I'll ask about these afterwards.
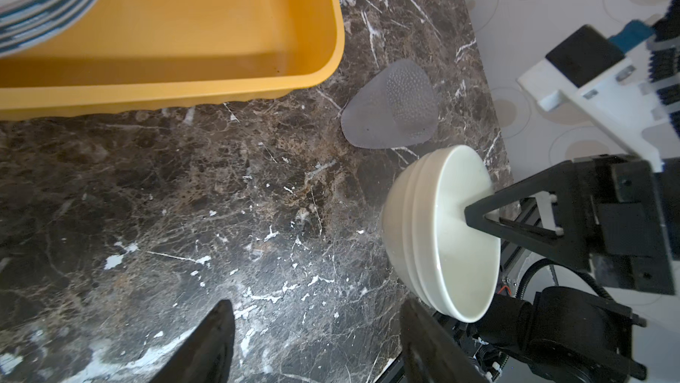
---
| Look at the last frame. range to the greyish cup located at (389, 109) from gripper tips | 169 millimetres. |
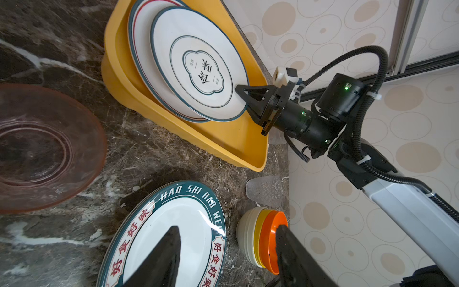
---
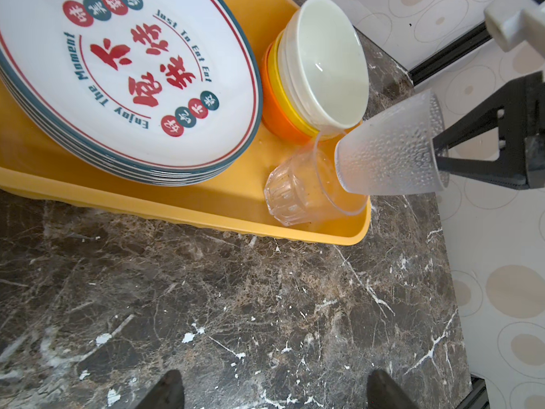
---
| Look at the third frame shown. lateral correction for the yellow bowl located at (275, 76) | Right 3 millimetres. |
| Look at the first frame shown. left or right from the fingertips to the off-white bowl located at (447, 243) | Right. |
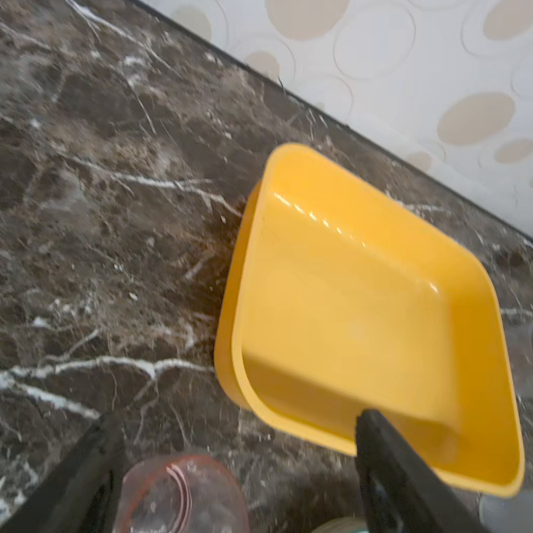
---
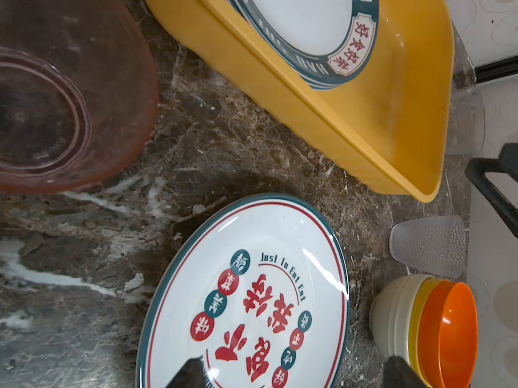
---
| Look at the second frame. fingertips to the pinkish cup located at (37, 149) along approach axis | 75 millimetres. |
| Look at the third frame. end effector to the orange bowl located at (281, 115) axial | 237 millimetres. |
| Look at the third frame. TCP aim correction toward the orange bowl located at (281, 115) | Right 10 millimetres, up 65 millimetres. |
